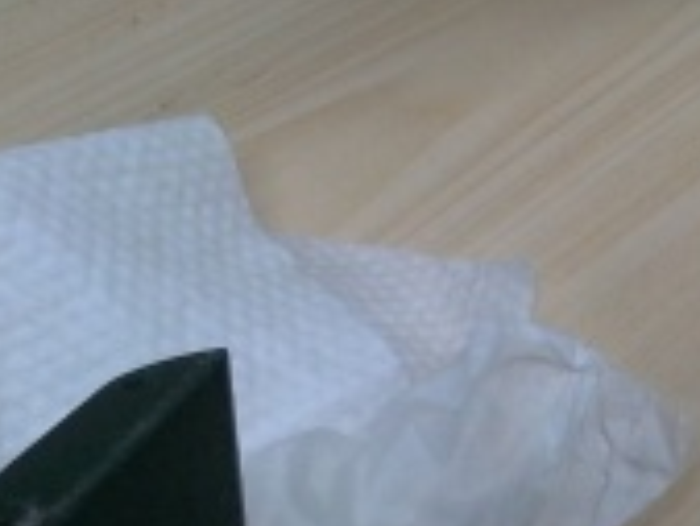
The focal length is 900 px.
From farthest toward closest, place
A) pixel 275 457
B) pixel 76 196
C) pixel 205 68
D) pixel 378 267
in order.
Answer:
pixel 205 68, pixel 378 267, pixel 76 196, pixel 275 457

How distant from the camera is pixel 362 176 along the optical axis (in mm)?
195

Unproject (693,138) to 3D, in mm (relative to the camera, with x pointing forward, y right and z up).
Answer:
(185, 74, 27)

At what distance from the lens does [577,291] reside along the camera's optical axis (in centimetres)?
16.7

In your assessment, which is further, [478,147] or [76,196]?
[478,147]

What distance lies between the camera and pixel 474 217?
18.3 cm

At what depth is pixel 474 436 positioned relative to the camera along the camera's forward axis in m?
0.137

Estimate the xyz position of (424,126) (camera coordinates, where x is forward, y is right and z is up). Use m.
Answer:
(0.201, 0.017, 0.030)

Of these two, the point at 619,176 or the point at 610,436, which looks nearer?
the point at 610,436

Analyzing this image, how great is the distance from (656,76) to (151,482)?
0.524 ft

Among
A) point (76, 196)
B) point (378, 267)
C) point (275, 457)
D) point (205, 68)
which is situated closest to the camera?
point (275, 457)

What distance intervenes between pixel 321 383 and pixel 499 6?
0.119 meters

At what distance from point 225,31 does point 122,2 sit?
31mm

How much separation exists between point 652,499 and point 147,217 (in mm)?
96

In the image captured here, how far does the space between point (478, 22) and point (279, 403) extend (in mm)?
118

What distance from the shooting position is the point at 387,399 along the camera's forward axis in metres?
0.146

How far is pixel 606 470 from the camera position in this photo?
0.454 feet

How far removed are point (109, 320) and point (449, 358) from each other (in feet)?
0.180

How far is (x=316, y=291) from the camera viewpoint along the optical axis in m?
0.164

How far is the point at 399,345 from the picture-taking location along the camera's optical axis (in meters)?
0.157

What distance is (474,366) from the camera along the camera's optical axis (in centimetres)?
15.0

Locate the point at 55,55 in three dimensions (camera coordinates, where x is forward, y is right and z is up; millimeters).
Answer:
(237, -68, 49)

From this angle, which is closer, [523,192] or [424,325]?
[424,325]
